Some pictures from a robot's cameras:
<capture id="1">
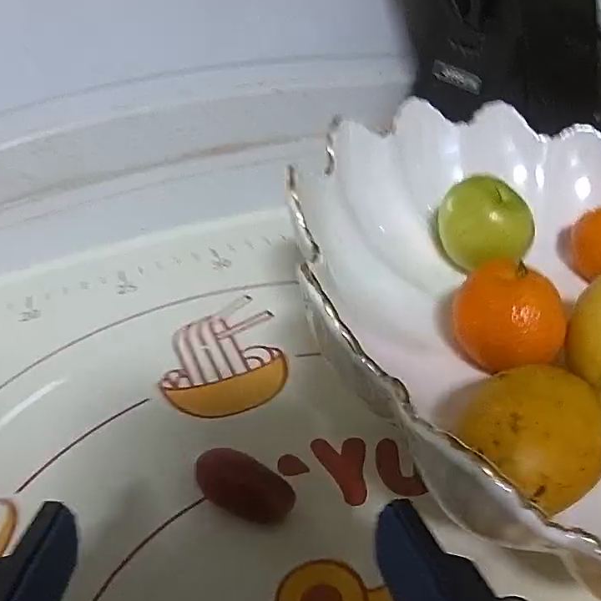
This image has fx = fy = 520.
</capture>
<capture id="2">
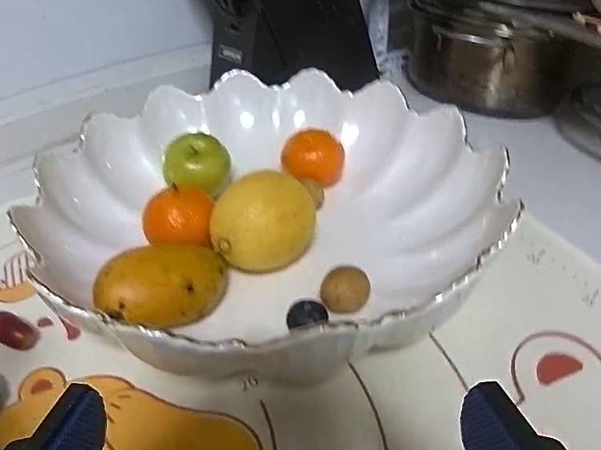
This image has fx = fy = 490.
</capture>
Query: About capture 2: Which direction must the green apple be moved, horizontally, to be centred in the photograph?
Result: right
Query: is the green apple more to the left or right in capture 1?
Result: right
